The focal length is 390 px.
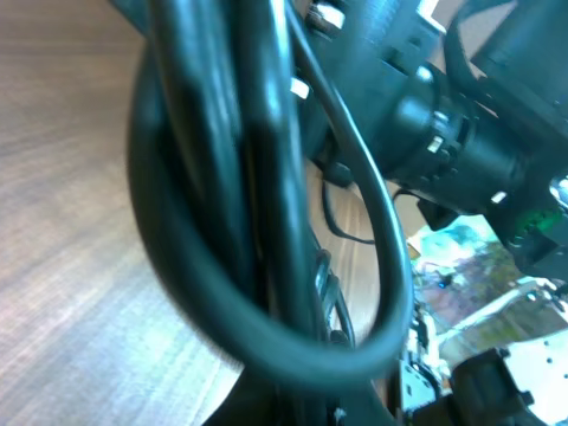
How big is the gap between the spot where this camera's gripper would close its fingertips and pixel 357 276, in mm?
567

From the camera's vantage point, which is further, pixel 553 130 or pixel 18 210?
pixel 18 210

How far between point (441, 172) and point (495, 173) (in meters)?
0.031

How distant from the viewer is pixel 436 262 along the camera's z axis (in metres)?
2.606

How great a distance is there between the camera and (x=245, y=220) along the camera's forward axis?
64 millimetres

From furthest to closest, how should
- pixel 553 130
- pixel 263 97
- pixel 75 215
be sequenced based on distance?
1. pixel 75 215
2. pixel 553 130
3. pixel 263 97

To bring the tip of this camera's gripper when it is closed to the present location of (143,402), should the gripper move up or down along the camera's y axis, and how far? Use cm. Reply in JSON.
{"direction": "down", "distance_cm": 11.1}

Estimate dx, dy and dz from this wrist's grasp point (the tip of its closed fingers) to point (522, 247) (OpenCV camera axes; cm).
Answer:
(12.3, -1.5, 10.2)

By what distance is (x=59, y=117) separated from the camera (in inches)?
17.19

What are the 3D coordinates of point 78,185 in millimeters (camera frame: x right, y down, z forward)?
(-204, -28, 393)

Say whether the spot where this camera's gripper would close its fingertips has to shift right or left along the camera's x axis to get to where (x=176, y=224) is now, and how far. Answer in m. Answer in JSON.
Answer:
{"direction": "left", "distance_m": 0.022}

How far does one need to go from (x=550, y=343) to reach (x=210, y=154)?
1.374ft

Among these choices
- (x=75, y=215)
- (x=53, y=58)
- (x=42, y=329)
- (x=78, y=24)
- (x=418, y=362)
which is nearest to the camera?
(x=42, y=329)

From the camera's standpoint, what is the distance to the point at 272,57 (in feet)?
0.198

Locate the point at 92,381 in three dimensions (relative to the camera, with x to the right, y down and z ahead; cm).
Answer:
(-13.9, 12.3, 28.5)

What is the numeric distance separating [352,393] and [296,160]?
39 millimetres

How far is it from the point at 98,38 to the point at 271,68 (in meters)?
0.651

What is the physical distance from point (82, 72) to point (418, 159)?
501 millimetres

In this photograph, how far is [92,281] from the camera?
1.104ft

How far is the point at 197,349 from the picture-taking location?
35.8 centimetres

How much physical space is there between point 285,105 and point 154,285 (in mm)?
346

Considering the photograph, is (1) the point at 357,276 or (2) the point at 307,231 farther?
(1) the point at 357,276

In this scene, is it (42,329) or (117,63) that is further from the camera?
(117,63)

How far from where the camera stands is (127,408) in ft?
0.946

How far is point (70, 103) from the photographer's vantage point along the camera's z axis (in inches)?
18.20

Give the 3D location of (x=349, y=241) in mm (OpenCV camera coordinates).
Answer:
(123, 54, 708)

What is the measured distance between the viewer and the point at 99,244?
1.194 feet
